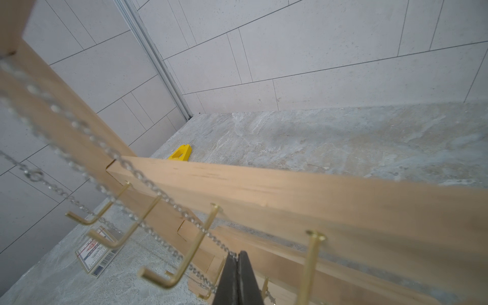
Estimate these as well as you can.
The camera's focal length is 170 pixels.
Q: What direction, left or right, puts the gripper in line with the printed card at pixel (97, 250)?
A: left
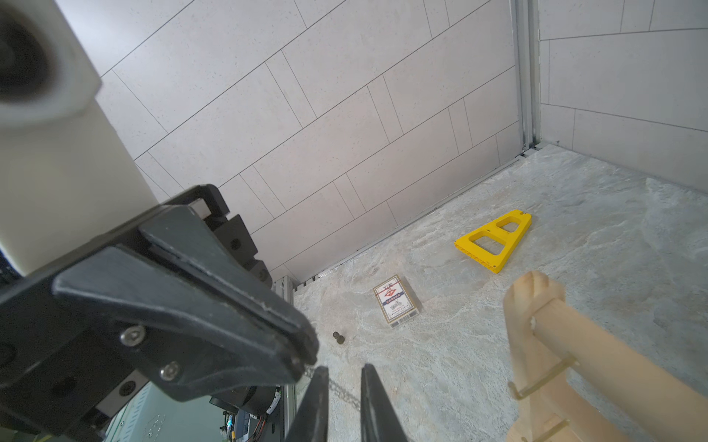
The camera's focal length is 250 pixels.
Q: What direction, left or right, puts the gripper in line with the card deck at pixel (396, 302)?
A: right
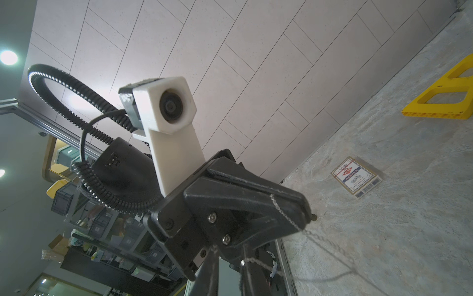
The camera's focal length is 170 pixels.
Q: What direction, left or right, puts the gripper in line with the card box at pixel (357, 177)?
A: right
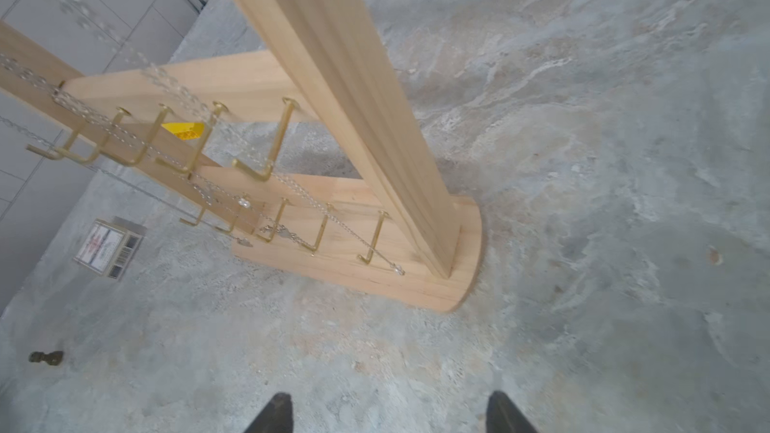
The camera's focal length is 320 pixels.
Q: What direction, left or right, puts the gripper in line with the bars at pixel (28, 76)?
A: left
